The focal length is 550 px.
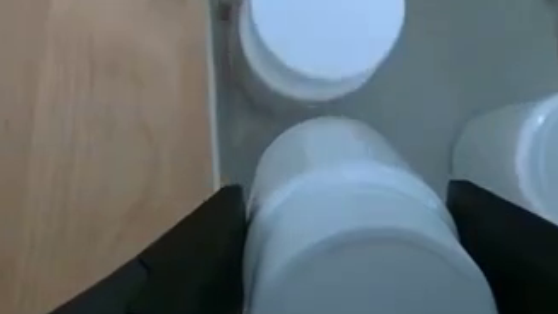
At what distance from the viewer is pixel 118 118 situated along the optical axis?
19.1 cm

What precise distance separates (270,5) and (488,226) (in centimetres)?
6.9

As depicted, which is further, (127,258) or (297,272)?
(127,258)

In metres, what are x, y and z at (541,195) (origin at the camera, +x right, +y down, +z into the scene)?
(0.066, 0.010, 0.139)

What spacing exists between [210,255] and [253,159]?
0.372 ft

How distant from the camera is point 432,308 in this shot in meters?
0.07

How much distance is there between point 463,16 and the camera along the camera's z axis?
0.20m

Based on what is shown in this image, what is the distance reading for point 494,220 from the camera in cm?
8.7

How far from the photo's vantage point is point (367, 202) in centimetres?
7.6

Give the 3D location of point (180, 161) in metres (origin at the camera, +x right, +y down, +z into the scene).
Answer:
(-0.034, 0.001, 0.192)

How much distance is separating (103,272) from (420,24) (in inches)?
5.54

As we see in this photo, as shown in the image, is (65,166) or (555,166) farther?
(65,166)

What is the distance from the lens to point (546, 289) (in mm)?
71

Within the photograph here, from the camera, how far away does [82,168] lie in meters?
0.19

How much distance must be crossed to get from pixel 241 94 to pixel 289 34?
6.4 centimetres

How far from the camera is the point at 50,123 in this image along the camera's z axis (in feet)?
0.62

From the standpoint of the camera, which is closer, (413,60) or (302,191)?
(302,191)
